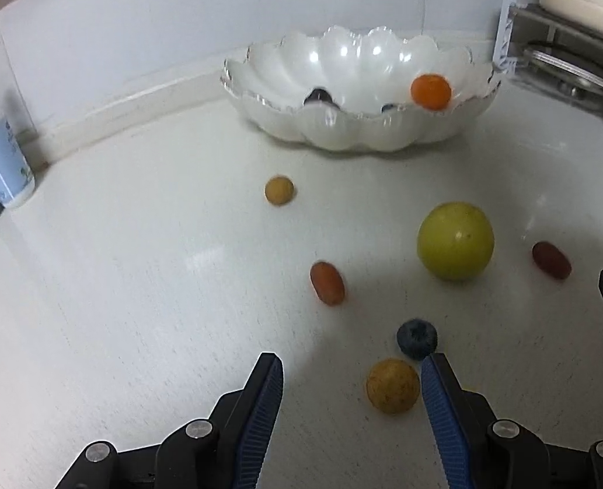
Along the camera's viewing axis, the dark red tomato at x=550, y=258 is 19.7 cm out.
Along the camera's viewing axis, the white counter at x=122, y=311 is 22.2 cm out.
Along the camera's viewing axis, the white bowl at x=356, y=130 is 26.0 cm out.
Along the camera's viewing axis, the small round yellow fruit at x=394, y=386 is 14.9 cm out.
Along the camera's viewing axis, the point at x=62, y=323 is 22.0 cm out.
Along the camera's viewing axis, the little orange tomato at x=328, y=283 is 20.4 cm out.
